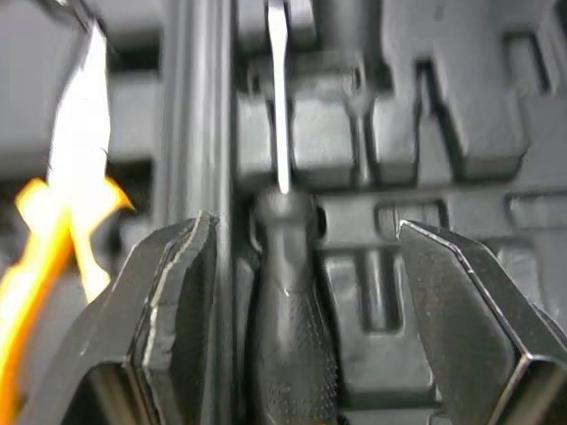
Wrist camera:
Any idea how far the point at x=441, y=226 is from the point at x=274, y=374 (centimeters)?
The distance of the point at x=441, y=226 from the point at x=274, y=374 is about 7.1 centimeters.
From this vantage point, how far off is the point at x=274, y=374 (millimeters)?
In this image, the depth of the point at x=274, y=374 is roughly 103 millimeters.
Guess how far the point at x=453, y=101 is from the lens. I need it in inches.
From the viewpoint of this photo, the point at x=453, y=101 is 4.9 inches away.
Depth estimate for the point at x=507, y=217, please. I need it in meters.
From where the picture was taken, the point at x=507, y=217 is about 0.124 meters away.
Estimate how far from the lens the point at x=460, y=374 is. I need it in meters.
The camera is separated from the point at x=460, y=374 by 0.071 meters.
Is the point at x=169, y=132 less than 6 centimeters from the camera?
No.
